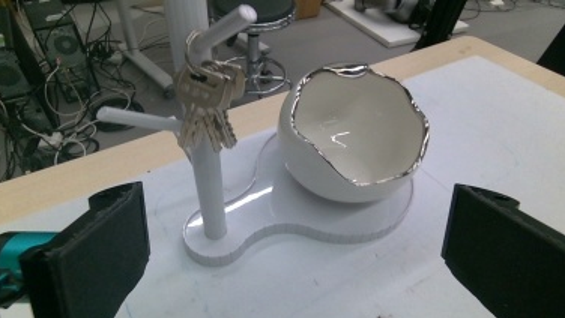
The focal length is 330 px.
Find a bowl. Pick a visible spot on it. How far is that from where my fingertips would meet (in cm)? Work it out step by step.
Where the fingertips would meet: pixel (290, 201), depth ~ 11.4 cm
Bowl: pixel (352, 131), depth ~ 35.2 cm
Ahead = object depth - fingertip depth = 35.2 - 11.4 = 23.8 cm
Right of the fingertips ~ 8.7 cm
Down from the fingertips ~ -6.0 cm
Total distance = sqrt(ahead**2 + right**2 + down**2) = sqrt(23.8**2 + 8.7**2 + (-6.0)**2) = 26.0 cm
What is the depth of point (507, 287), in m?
0.074
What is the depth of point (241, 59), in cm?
174.6
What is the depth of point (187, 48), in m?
0.155
